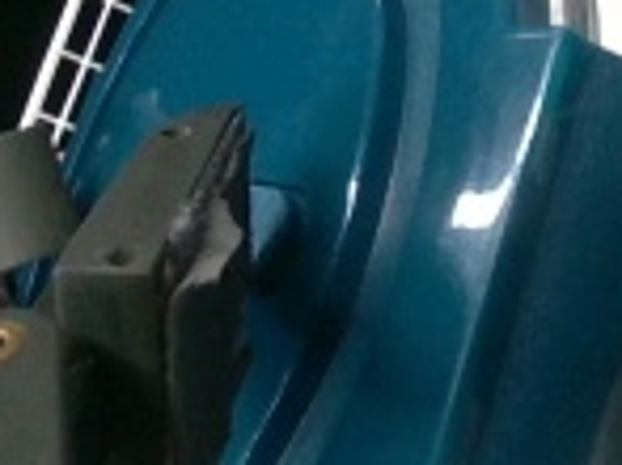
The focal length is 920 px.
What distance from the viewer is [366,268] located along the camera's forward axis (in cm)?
9.0

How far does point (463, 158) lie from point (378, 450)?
2.6 cm

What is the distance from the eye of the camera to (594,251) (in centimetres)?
7.6

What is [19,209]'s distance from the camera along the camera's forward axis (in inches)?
6.59

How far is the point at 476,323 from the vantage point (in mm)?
74

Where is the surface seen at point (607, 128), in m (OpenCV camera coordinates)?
(0.025, -0.009, 0.076)

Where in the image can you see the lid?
(260, 82)

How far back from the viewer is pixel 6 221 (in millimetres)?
167

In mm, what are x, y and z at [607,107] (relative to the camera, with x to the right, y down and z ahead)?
(25, -11, 76)

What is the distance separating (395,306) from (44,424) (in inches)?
1.41

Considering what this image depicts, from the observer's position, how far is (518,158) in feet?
0.243

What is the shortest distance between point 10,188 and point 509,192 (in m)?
0.116

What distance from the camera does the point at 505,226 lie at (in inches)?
2.89

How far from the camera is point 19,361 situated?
0.062 metres
